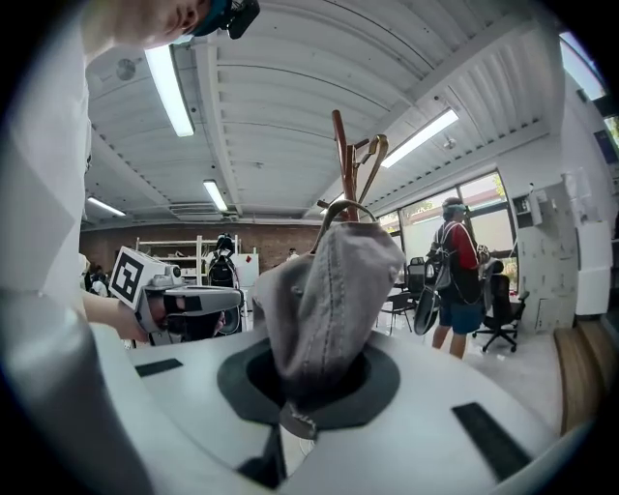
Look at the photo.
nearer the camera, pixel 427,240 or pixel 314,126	pixel 314,126
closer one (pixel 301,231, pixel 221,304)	pixel 221,304
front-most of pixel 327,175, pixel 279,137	pixel 279,137
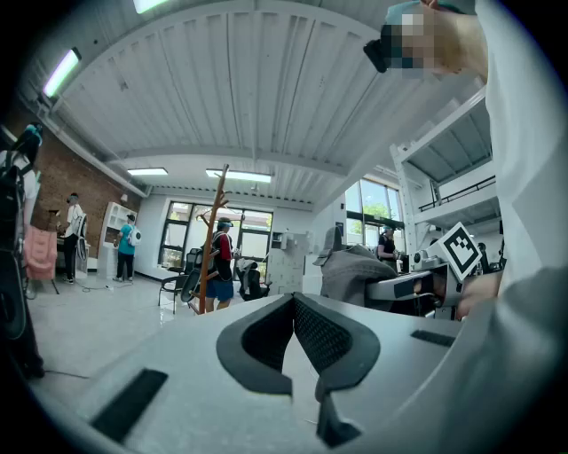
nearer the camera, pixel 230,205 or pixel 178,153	pixel 178,153
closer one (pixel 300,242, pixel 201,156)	pixel 201,156
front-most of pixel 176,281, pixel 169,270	pixel 176,281
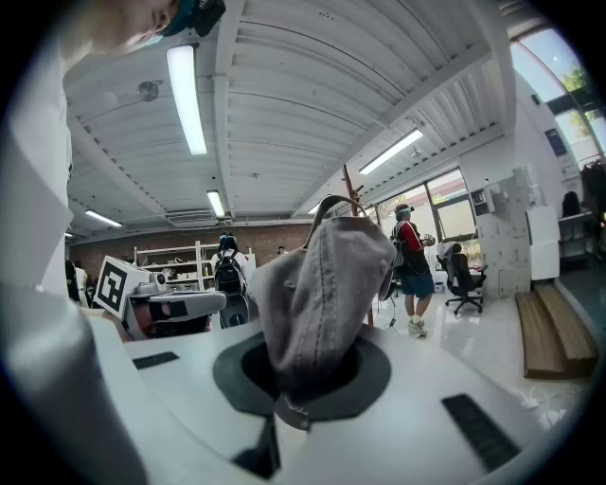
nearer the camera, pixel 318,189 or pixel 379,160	pixel 379,160
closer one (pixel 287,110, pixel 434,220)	pixel 287,110
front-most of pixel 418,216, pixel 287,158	pixel 287,158
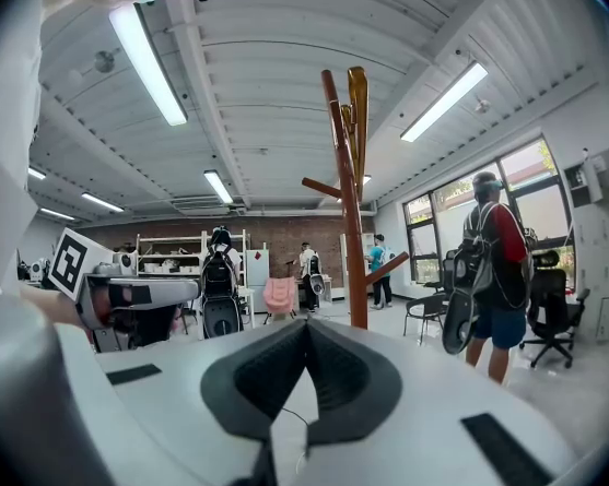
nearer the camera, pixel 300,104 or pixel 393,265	pixel 393,265
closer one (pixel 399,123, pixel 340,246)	pixel 399,123
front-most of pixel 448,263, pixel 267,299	pixel 448,263
